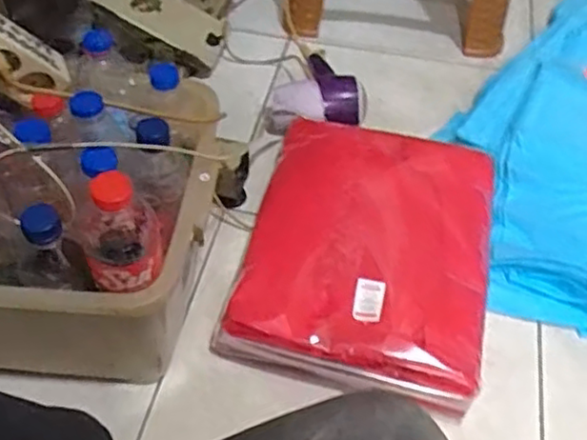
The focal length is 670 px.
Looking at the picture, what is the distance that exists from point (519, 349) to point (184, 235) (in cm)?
40.1

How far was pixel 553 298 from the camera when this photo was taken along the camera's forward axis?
30.72 inches

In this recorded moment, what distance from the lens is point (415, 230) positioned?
0.764 metres

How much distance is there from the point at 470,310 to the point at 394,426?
1.049ft

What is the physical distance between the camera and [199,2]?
1.112 m

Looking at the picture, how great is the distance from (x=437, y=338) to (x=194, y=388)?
259 mm

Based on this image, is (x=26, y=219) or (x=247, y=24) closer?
(x=26, y=219)

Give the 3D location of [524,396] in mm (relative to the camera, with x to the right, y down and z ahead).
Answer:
(240, 184, 716)

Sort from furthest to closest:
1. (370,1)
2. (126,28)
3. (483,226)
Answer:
(370,1) > (126,28) > (483,226)

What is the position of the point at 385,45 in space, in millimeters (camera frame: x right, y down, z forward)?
(150, -287, 1111)

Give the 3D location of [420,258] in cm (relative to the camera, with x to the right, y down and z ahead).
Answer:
(13.9, 4.2, 74.5)

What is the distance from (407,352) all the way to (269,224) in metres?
0.227

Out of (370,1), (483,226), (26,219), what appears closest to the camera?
(26,219)

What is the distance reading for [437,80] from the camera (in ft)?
3.495

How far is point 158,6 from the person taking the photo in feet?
3.248

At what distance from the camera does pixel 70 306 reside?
1.784 feet

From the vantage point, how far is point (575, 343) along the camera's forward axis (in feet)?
2.517

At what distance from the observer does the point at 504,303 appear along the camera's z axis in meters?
0.793

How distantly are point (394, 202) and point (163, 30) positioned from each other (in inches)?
18.47

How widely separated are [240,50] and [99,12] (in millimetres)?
238

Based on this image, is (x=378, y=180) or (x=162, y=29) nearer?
(x=378, y=180)

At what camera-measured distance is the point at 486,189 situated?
842 millimetres
